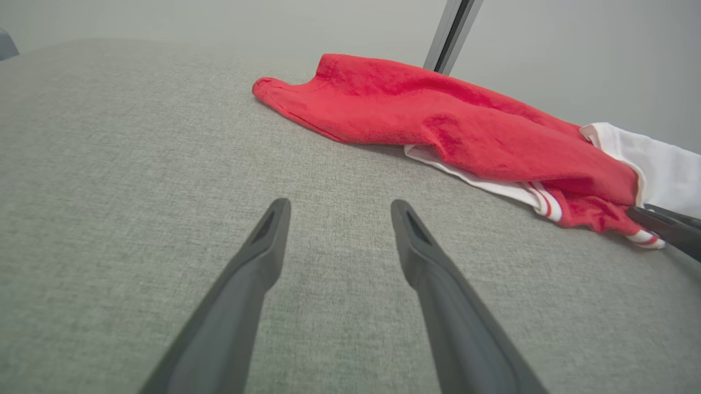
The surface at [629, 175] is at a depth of 20.2 cm.
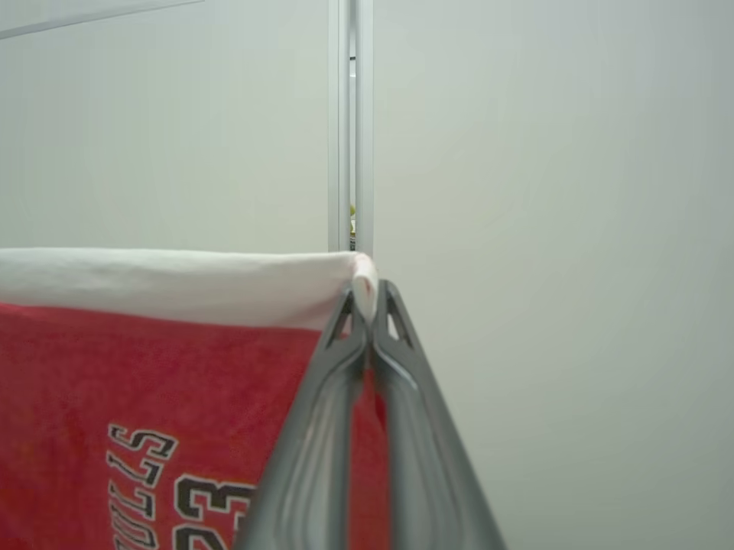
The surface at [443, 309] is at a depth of 62.6 cm.
